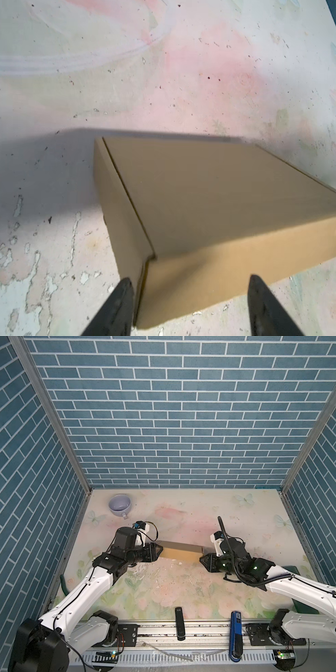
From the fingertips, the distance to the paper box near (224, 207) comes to 6.6 cm.
